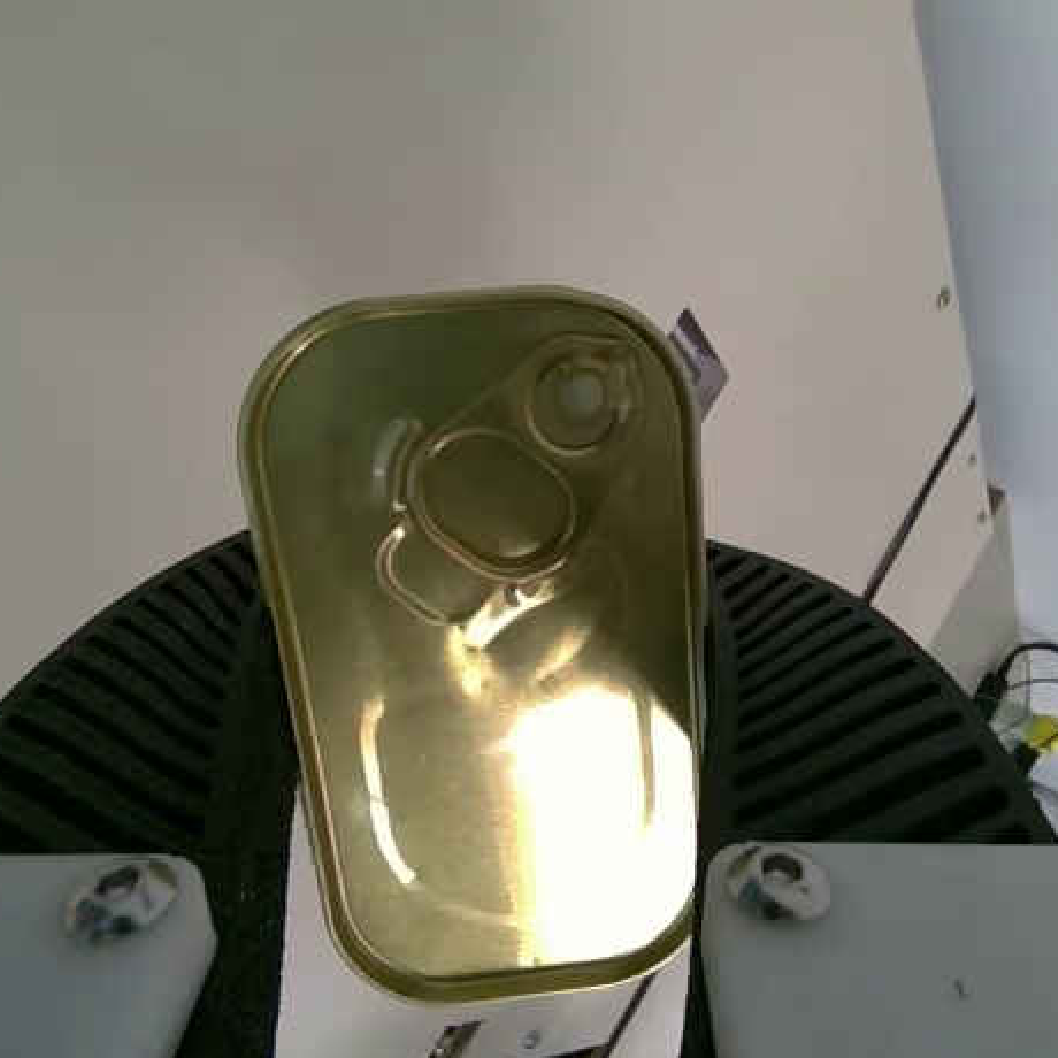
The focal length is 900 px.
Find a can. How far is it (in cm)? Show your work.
Location: (472, 465)
Edge pixels: (457, 295), (517, 994)
Size in pixels = sqrt((517 - 457)^2 + (994 - 295)^2) = 702 px
Actual size: about 9.1 cm
Depth = focal length * actual size / size in pixels = 900 * 9.1 / 702 = 11.7 cm
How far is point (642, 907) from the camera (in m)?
0.118
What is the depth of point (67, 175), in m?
0.195
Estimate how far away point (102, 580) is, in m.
0.237
